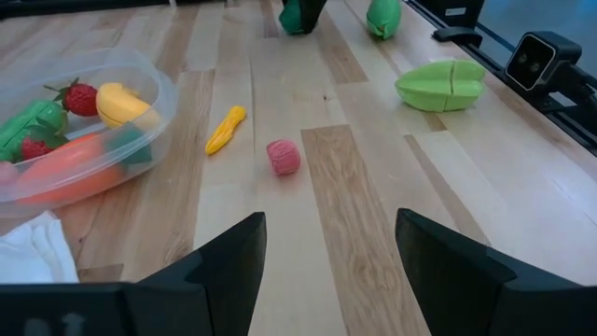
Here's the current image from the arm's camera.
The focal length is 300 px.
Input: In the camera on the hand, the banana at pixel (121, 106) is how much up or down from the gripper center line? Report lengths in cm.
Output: 1.8 cm up
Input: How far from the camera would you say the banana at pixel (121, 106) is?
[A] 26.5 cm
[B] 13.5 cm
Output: [A] 26.5 cm
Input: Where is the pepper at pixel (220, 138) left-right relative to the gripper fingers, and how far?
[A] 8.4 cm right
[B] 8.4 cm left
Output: [B] 8.4 cm left
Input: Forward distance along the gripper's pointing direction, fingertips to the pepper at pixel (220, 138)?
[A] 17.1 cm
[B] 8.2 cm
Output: [A] 17.1 cm
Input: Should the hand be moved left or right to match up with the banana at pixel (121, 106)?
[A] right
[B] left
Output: [B] left
